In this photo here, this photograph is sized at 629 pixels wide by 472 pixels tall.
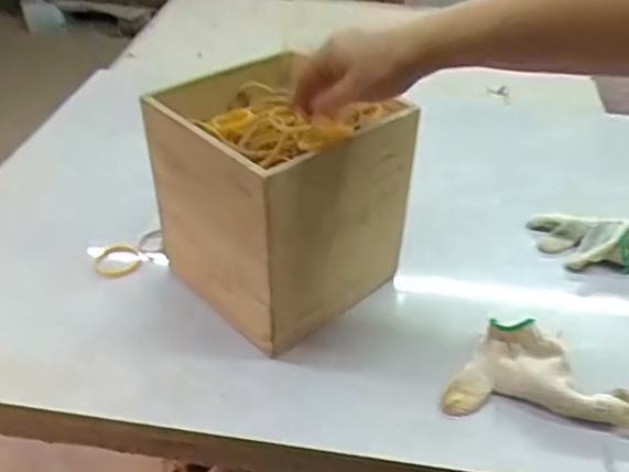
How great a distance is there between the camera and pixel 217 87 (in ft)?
2.40

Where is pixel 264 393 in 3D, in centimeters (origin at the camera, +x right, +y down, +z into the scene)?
(-5.1, 16.0, 66.0)

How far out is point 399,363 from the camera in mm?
700

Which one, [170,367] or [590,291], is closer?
[170,367]

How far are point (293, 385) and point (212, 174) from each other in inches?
9.11

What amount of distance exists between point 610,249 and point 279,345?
1.525ft

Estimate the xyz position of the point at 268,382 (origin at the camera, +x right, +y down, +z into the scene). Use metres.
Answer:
(-0.048, 0.151, 0.671)

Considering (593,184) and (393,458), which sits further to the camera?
(593,184)

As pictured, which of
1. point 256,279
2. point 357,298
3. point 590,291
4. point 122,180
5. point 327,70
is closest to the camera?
point 327,70

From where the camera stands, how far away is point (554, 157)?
1.05 m

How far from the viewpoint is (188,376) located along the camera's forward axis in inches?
26.72

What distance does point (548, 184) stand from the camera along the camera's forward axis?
109.2 cm

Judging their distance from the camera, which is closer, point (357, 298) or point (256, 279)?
point (256, 279)

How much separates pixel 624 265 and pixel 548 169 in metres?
0.26

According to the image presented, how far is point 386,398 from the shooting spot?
0.67m

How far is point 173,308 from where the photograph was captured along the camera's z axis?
0.76 meters

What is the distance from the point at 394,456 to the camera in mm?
610

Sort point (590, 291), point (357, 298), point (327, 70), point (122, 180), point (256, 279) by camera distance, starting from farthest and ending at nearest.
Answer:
point (122, 180)
point (590, 291)
point (357, 298)
point (256, 279)
point (327, 70)

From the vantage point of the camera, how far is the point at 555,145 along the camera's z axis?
1018mm

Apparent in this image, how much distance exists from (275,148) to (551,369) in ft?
1.18

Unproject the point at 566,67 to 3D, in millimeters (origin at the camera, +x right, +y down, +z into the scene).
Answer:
(191, -127, 489)

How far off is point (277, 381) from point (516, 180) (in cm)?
58.9

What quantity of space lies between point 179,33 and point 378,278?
0.90 meters
